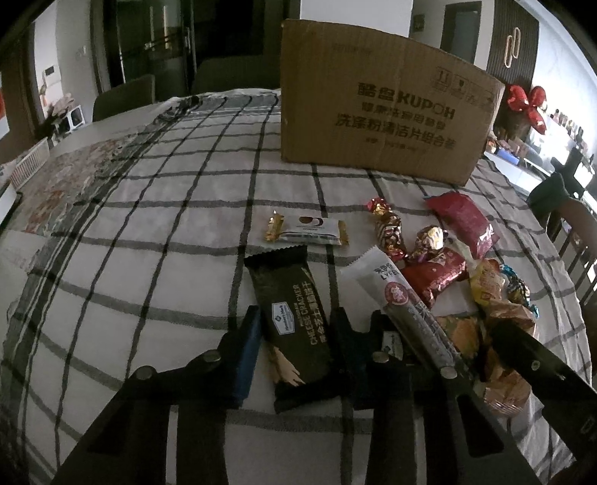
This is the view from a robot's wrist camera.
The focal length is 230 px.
Locate an upright cardboard box and estimate the distance from the camera (centimeters). Answer "n/a" if you can't see it. [378, 114], 18.3 centimetres
Estimate, in the real 3D scene, the distance from the spot at [423, 109] to the checked desk located at [154, 232]. Answer "n/a" if you can't see it. 26.1 centimetres
What's the camera's distance to the spot at [404, 325]? 9.8 centimetres
